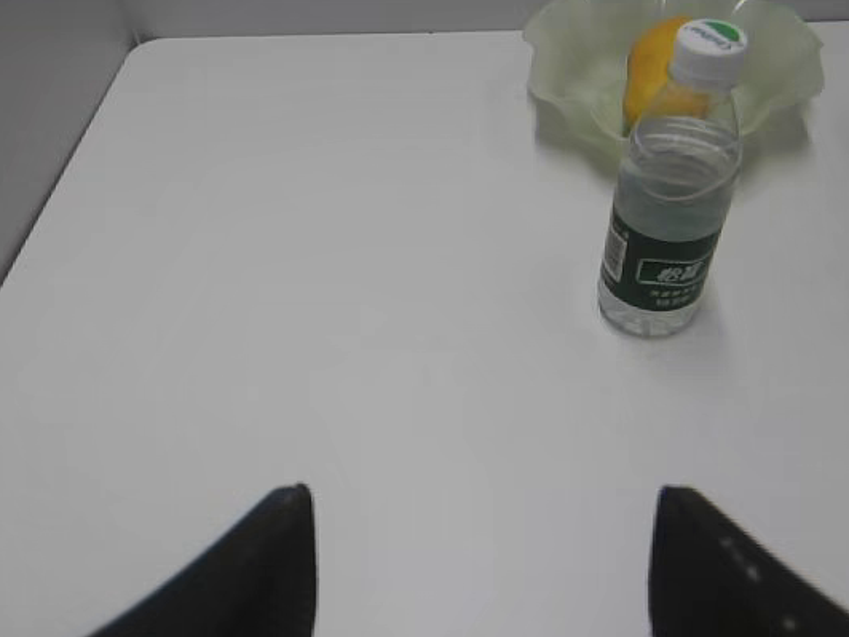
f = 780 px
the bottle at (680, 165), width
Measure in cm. ~5.4 centimetres
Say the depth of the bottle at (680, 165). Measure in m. ~0.364 metres
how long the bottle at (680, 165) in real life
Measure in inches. ~6.6 inches
